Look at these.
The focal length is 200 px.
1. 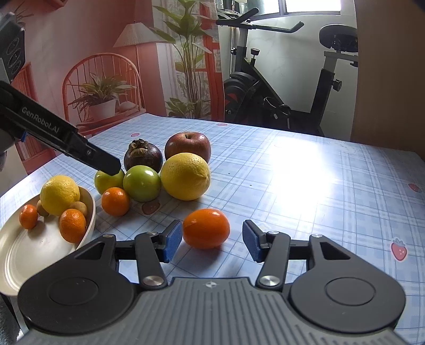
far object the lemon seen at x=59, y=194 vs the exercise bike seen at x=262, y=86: The exercise bike
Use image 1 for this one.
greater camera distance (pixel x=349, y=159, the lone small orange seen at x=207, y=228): Pixel x=349, y=159
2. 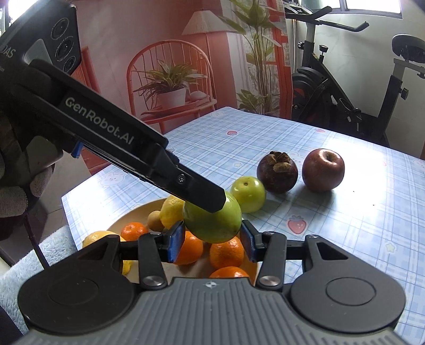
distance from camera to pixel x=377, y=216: 7.7 in
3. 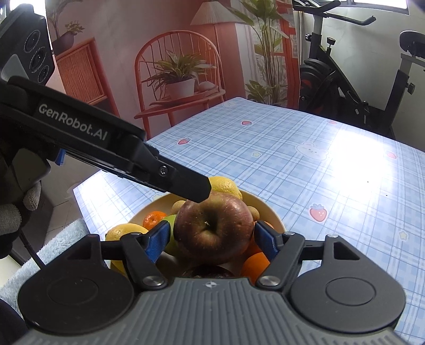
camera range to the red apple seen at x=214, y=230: 5.0 in
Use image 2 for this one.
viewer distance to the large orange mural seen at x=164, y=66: 31.0 in
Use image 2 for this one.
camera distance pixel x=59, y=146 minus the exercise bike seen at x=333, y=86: -30.0 in
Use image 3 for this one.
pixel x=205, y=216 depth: 5.0 in
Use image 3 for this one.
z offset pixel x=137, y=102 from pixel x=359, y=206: 24.1 in
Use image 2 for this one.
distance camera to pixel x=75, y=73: 25.0 in
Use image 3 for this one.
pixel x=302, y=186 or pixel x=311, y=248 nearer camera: Pixel x=311, y=248
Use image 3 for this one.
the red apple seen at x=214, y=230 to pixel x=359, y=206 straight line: 8.6 in
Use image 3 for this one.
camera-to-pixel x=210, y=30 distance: 29.3 in
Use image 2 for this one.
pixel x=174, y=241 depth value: 4.0 in
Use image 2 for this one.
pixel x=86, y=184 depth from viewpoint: 15.7 in
